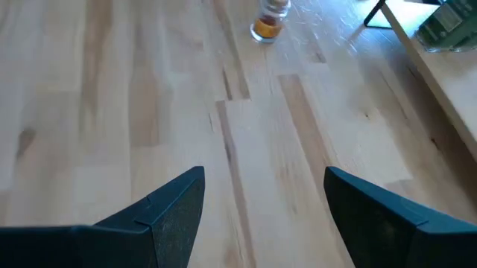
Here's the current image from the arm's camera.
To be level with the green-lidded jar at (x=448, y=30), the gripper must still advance 24.7 centimetres.
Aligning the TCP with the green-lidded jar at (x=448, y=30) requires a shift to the right.
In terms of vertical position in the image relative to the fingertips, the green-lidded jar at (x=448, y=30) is further up.
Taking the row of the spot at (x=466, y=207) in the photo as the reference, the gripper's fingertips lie above it.
